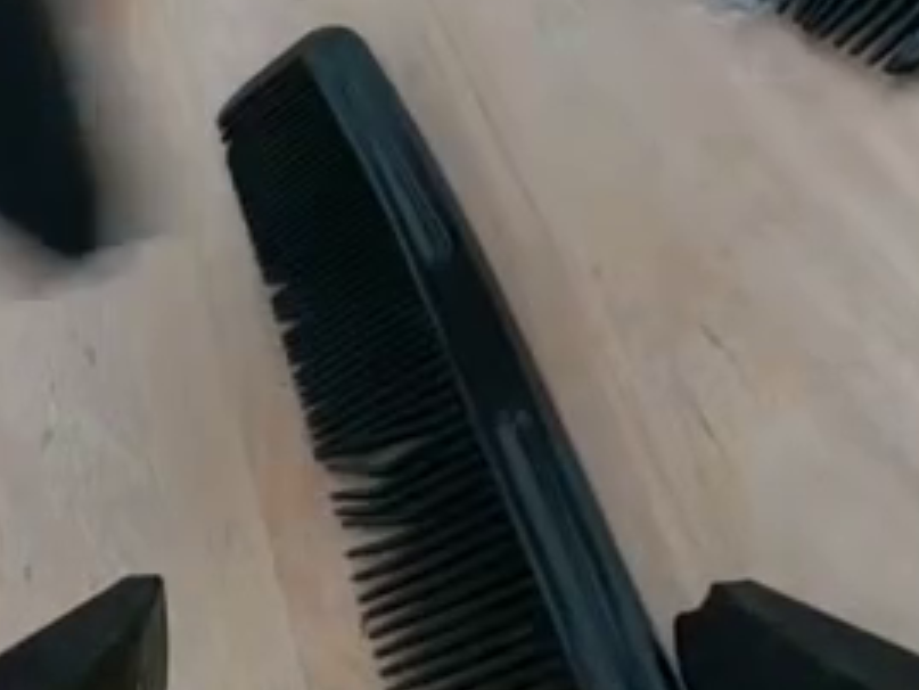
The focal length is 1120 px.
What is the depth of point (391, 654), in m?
0.124
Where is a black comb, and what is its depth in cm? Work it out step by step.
Position in the image: (459, 486)
Opposite edges: (336, 513), (571, 441)
Apparent span = sqrt((571 - 336)^2 + (513 - 441)^2) = 246 px
True span ≈ 2.9 cm
Distance from the camera = focal length * true span / apparent span = 1120 * 2.9 / 246 = 13.2 cm
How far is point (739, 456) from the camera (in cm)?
11.4
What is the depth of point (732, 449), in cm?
11.5
